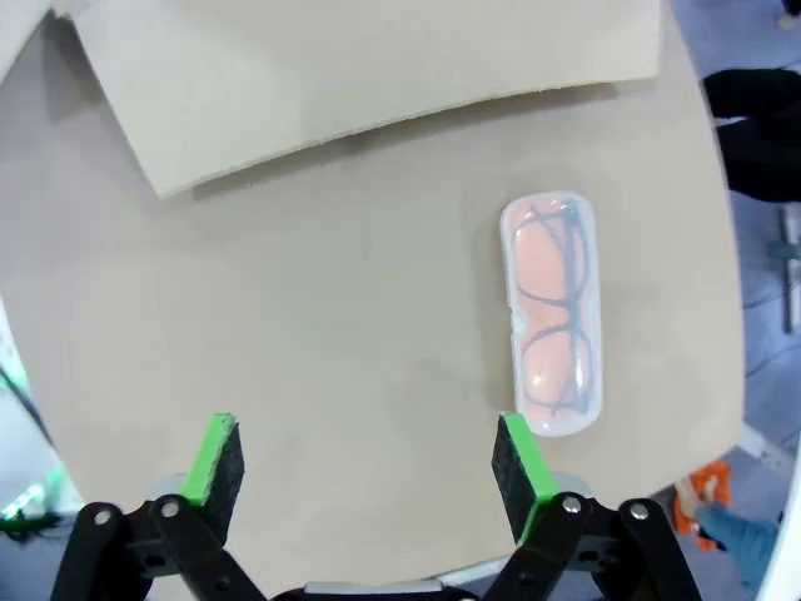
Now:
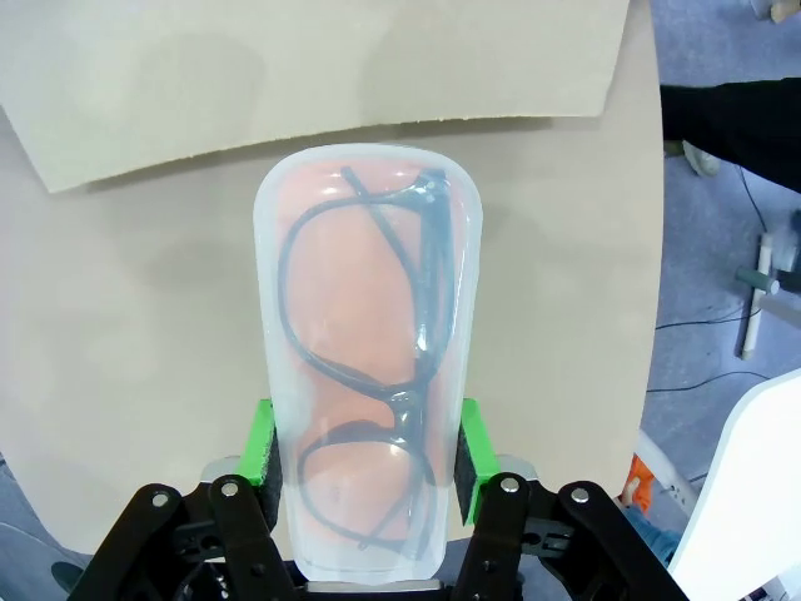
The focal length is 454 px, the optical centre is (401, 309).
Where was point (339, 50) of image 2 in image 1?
[455, 30]
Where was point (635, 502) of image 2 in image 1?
[715, 498]
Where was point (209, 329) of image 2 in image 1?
[343, 322]
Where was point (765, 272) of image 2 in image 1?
[794, 242]
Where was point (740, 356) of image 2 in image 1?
[788, 332]
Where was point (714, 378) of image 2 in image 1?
[770, 359]
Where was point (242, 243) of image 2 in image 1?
[371, 228]
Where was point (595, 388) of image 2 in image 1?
[700, 328]
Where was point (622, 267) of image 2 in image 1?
[699, 208]
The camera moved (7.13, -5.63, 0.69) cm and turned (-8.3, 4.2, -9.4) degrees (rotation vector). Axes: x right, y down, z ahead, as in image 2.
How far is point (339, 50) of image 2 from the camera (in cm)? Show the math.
Same point in image 1: (455, 30)
Lens distortion: too large to triangulate
Depth by eye ≈ 18.9 cm
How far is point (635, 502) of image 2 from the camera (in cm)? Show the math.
Same point in image 1: (715, 498)
Lens distortion: too large to triangulate
Depth by eye ≈ 161.6 cm
